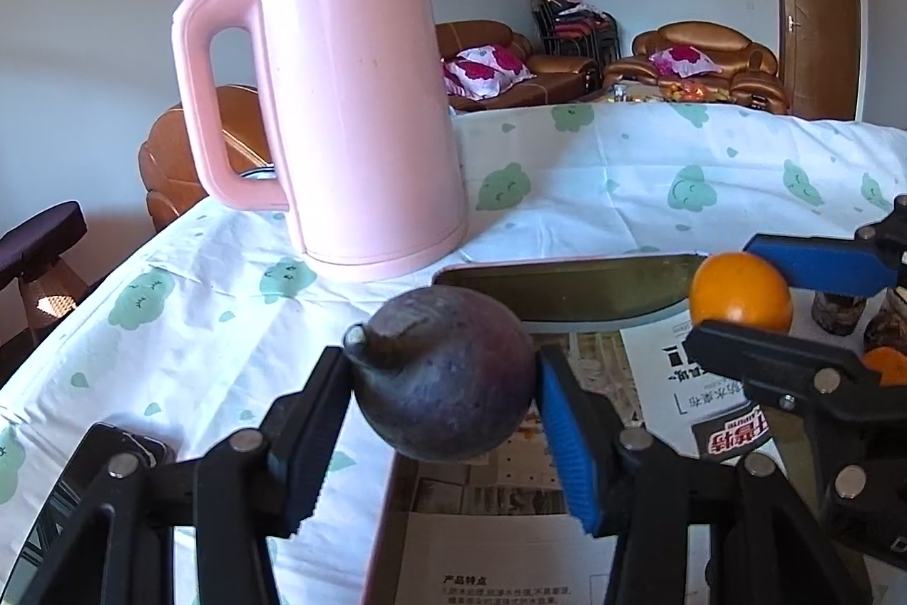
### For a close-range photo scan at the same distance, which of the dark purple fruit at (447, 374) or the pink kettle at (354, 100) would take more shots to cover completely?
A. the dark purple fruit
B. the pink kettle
B. the pink kettle

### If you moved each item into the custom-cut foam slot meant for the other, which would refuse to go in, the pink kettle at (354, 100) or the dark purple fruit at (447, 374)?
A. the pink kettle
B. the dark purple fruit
A. the pink kettle

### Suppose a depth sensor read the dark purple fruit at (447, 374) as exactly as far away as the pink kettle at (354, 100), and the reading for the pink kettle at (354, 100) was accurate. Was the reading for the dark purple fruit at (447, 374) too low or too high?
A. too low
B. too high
B. too high

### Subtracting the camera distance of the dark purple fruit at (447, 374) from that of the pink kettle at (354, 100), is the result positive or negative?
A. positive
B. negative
A. positive

